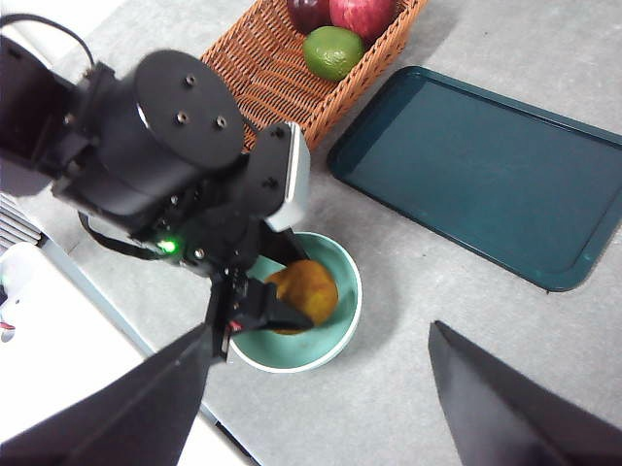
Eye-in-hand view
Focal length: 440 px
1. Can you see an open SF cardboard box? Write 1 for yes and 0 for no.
0
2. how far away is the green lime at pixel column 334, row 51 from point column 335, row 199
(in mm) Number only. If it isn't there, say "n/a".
158
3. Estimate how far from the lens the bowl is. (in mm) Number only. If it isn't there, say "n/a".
363
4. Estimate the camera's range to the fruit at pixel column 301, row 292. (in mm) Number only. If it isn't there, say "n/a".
344
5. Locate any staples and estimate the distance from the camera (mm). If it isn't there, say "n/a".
n/a
